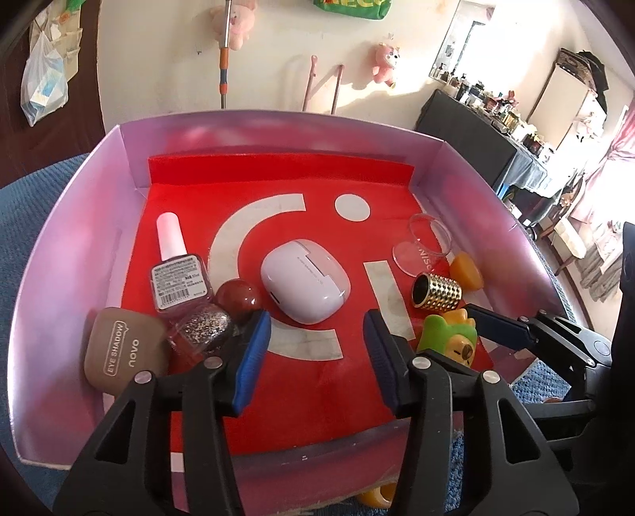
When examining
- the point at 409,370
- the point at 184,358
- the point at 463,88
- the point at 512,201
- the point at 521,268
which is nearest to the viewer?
the point at 409,370

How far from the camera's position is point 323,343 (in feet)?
0.45

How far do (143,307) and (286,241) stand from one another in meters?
0.11

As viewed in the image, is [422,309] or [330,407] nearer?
[330,407]

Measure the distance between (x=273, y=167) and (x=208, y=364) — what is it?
170 mm

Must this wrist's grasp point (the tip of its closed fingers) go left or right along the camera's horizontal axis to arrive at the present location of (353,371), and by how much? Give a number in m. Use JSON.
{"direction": "right", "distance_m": 0.022}

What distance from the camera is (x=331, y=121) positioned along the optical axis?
18.4 centimetres

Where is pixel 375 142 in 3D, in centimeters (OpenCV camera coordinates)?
(5.7, -10.5, 20.9)

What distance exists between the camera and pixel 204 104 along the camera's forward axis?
0.94 m

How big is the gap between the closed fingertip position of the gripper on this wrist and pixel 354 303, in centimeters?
3.9

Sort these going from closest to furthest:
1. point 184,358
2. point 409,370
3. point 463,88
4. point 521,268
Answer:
1. point 409,370
2. point 184,358
3. point 521,268
4. point 463,88

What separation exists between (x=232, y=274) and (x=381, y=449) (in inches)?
5.59

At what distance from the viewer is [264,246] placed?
0.559ft

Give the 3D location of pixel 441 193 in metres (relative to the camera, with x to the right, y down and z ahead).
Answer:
(0.139, -0.066, 0.239)

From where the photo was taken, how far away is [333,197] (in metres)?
0.22

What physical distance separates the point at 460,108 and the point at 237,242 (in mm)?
1420

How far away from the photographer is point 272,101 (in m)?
1.03

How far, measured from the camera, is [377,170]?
0.748ft

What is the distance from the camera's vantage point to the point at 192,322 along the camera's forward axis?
0.335 ft

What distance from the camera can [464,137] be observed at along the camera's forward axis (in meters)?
1.02

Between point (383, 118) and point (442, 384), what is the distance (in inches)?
58.99

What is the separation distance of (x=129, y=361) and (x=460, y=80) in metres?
1.76

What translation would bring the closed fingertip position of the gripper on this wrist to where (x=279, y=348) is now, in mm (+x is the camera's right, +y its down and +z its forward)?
(-20, 19, 0)

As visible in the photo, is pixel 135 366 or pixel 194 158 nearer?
pixel 135 366

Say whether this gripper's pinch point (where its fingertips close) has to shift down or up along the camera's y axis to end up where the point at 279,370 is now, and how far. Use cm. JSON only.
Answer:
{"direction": "down", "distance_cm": 2.9}

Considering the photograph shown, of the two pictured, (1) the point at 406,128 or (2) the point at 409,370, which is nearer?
(2) the point at 409,370

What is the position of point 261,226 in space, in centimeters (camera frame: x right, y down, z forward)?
(-4.1, -2.1, 18.1)
